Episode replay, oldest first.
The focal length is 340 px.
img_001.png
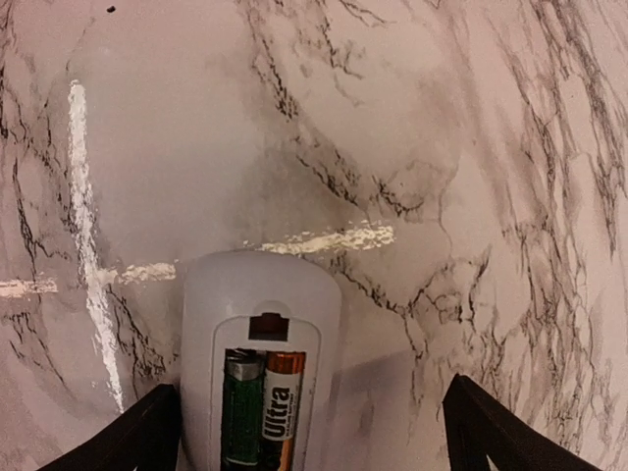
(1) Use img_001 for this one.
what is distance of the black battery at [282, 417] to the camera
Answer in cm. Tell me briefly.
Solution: Around 8.3 cm.
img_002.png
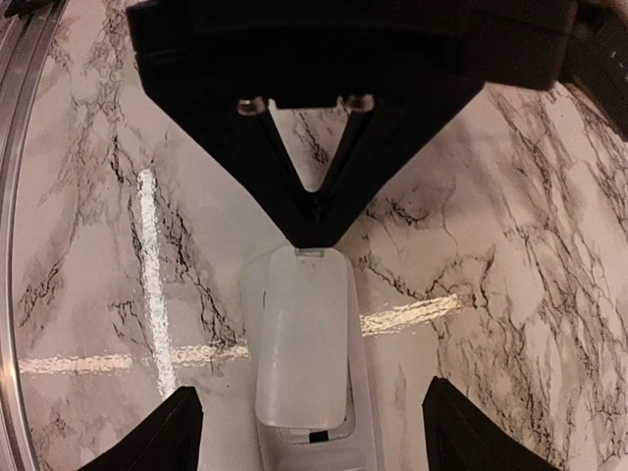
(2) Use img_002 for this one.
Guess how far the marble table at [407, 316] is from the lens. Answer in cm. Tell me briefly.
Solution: Looks like 14.2 cm.
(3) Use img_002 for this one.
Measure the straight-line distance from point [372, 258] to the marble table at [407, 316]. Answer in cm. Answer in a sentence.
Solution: They're about 3.0 cm apart.
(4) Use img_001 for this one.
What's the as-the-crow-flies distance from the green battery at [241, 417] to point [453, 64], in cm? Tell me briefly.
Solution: Best guess: 15.5 cm.
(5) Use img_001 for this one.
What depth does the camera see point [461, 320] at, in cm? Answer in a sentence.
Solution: Point [461, 320] sits about 12.3 cm away.
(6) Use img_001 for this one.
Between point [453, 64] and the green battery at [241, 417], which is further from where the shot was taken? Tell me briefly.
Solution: Point [453, 64].
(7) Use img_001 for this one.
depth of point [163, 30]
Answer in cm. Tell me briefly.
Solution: 9.5 cm.
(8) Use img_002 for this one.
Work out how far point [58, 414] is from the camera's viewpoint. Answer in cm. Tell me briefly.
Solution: Estimated at 11.7 cm.
